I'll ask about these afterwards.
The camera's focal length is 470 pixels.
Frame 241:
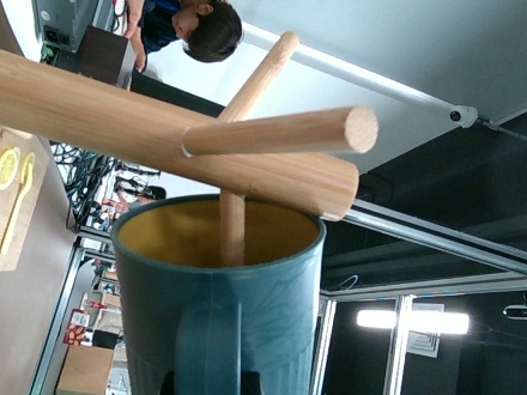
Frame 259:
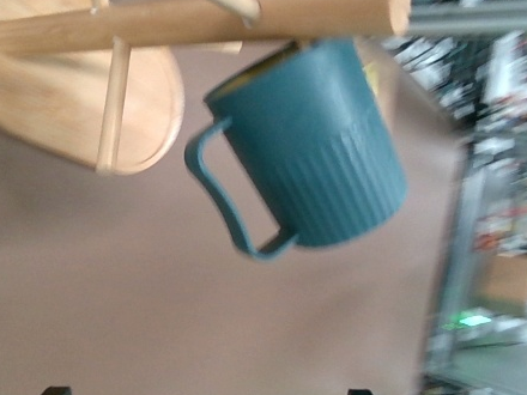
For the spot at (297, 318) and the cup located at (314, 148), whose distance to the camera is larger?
The spot at (297, 318) sits farther back.
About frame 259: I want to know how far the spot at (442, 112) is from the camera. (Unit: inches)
It's 58.4 in away.
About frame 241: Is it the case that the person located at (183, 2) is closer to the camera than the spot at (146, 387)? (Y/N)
N
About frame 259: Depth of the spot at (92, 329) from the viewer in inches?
Depth: 17.4 in.
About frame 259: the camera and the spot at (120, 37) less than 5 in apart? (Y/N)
N
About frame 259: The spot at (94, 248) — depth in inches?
Maybe 17.1 in.
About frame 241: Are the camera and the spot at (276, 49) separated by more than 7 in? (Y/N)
Y
